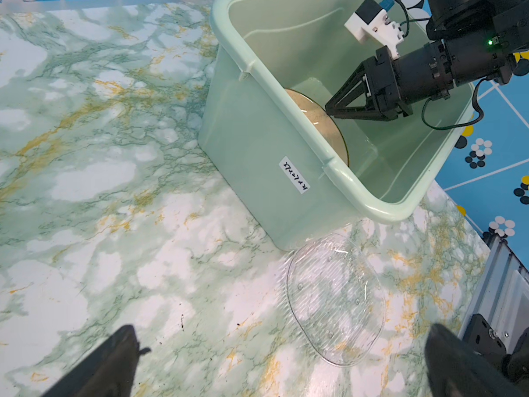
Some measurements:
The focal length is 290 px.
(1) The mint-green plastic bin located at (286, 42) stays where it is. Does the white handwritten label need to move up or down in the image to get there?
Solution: up
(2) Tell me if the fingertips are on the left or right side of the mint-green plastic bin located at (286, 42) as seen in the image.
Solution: left
